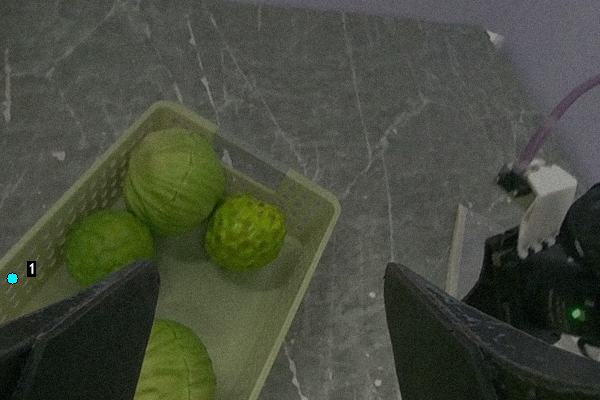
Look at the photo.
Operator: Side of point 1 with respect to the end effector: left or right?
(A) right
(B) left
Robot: (B)
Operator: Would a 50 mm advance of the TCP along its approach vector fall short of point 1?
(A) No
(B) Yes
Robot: (B)
